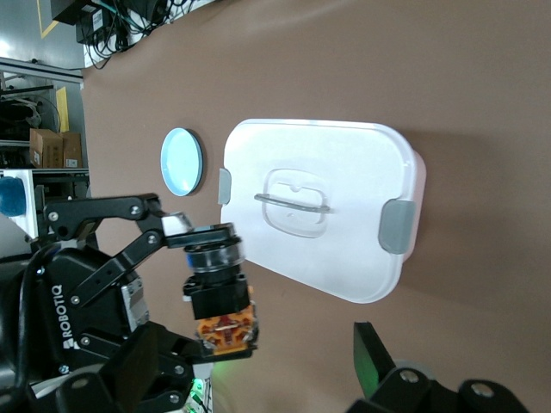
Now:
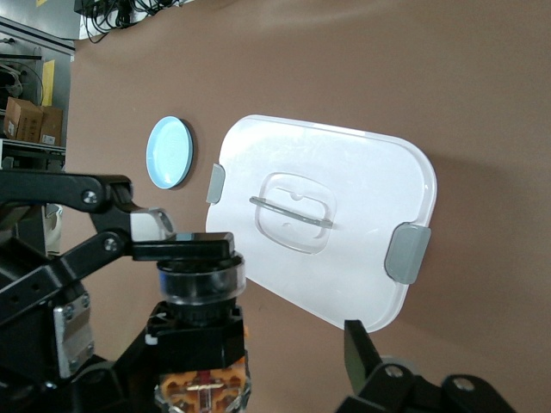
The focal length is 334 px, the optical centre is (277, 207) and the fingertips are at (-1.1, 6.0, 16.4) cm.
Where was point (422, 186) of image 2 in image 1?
[401, 164]
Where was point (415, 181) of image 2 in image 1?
[395, 160]
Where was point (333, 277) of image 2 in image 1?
[336, 256]
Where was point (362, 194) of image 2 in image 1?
[351, 178]
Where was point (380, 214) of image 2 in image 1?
[369, 194]
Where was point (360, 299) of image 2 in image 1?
[361, 273]
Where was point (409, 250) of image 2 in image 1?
[398, 224]
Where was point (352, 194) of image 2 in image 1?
[343, 180]
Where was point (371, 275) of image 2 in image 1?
[368, 250]
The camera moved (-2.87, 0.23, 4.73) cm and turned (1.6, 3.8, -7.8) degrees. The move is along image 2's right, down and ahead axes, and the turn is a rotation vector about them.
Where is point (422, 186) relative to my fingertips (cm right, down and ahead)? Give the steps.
In image 1: (401, 164)
Lens distortion: small
With the camera's turn undone = (401, 164) rotated by (-1.6, -3.8, 7.8) degrees = (380, 190)
Shift in x = 380 - 422 = -42 px
Pixels from centre = 380 - 277 = 103 px
Depth = (focal length · move right - pixels from centre · move ahead) / shift = (334 · (-2.87) - 103 · 4.73) / (-42) = (-958.58 - 487.19) / (-42) = -1445.77 / (-42) = 34.4 cm
Right of the camera = (x - centre x) · depth / focal length = (422 - 277) · 34.4 / 334 = 14.9 cm
Down from the camera = (y - centre y) · depth / focal length = (186 - 207) · 34.4 / 334 = -2.2 cm
From the fingertips = (right, down, depth) - fingertips = (14.9, -2.2, 34.4) - (-1.1, 6.0, 16.4) = (16.0, -8.2, 18.0) cm
Would the fingertips close on that exact spot? no
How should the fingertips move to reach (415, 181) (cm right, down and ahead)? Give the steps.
In image 1: (395, 160)
Lens distortion: small
With the camera's turn undone = (395, 160) rotated by (-1.6, -3.8, 7.8) degrees = (375, 185)
Shift in x = 375 - 415 = -40 px
Pixels from centre = 375 - 277 = 98 px
Depth = (focal length · move right - pixels from centre · move ahead) / shift = (334 · (-2.87) - 98 · 4.73) / (-40) = (-958.58 - 463.54) / (-40) = -1422.12 / (-40) = 35.6 cm
Right of the camera = (x - centre x) · depth / focal length = (415 - 277) · 35.6 / 334 = 14.7 cm
Down from the camera = (y - centre y) · depth / focal length = (181 - 207) · 35.6 / 334 = -2.8 cm
From the fingertips = (right, down, depth) - fingertips = (14.7, -2.8, 35.6) - (-1.1, 6.0, 16.4) = (15.8, -8.8, 19.2) cm
Would the fingertips close on that exact spot? no
